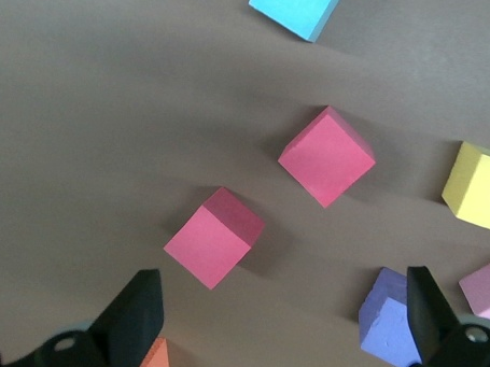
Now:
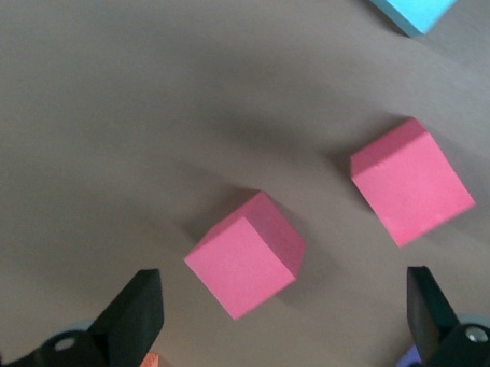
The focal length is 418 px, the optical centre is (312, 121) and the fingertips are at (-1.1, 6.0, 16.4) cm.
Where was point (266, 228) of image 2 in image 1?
[224, 213]
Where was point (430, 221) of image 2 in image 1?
[345, 183]
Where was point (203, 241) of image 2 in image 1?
[176, 232]
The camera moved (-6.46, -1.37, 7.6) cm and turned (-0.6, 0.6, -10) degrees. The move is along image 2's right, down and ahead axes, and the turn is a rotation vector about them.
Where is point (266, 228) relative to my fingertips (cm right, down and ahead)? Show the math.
Match in image 1: (224, 213)
Lens distortion: small
With the camera's turn undone = (224, 213) rotated by (0.6, -0.6, 10) degrees = (205, 192)
Disparity in x = 205 - 266 = -61 px
Pixels from centre = 205 - 312 = -107 px
Depth = (focal length · move right - pixels from centre · move ahead) / disparity = (418 · (-6.46) - (-107) · 7.6) / (-61) = (-2700.28 - (-813.2)) / (-61) = -1887.08 / (-61) = 30.9 cm
Right of the camera = (x - centre x) · depth / focal length = (266 - 312) · 30.9 / 418 = -3.4 cm
Down from the camera = (y - centre y) · depth / focal length = (228 - 121) · 30.9 / 418 = 7.9 cm
Offset = (right, down, depth) - fingertips = (-3.4, 7.9, 30.9) - (-1.1, 6.0, 16.4) = (-2.3, 1.9, 14.5) cm
Between the fingers? no
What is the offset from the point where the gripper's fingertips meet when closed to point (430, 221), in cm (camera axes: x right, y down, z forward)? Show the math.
Match in image 1: (345, 183)
Lens distortion: small
With the camera's turn undone = (345, 183) rotated by (0.6, -0.6, 10) degrees = (330, 183)
Disparity in x = 330 - 430 = -100 px
Pixels from centre = 330 - 312 = 18 px
Depth = (focal length · move right - pixels from centre · move ahead) / disparity = (418 · (-6.46) - 18 · 7.6) / (-100) = (-2700.28 - 136.8) / (-100) = -2837.08 / (-100) = 28.4 cm
Right of the camera = (x - centre x) · depth / focal length = (430 - 312) · 28.4 / 418 = 8.0 cm
Down from the camera = (y - centre y) · depth / focal length = (221 - 121) · 28.4 / 418 = 6.8 cm
Offset = (right, down, depth) - fingertips = (8.0, 6.8, 28.4) - (-1.1, 6.0, 16.4) = (9.1, 0.8, 12.0) cm
Between the fingers? no
